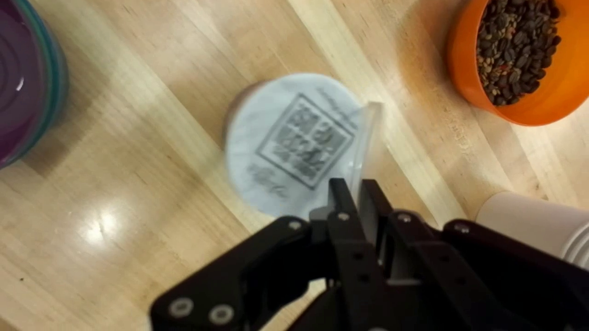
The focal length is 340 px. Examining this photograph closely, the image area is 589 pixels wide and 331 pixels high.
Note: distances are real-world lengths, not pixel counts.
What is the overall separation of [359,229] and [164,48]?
0.621 feet

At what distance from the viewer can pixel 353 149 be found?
0.179 metres

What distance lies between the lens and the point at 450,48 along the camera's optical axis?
0.262m

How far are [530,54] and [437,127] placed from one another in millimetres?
93

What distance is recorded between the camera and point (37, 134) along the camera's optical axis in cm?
17.8

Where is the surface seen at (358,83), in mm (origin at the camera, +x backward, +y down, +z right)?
(-265, -65, 50)

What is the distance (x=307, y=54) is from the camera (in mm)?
252

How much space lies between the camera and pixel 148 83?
234mm

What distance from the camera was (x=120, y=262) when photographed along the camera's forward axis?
256 millimetres

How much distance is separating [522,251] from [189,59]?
0.220 metres

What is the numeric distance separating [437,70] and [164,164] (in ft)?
0.750

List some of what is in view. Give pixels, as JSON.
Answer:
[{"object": "clear lid", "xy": [370, 124]}]

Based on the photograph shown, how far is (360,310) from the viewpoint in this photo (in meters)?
0.073

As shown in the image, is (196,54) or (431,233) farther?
(196,54)

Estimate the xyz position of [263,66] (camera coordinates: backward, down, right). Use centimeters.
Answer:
(-24.7, -7.3, -2.3)

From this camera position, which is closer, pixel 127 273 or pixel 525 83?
pixel 127 273

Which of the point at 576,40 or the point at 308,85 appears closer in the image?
the point at 308,85

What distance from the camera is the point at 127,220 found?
0.251 metres
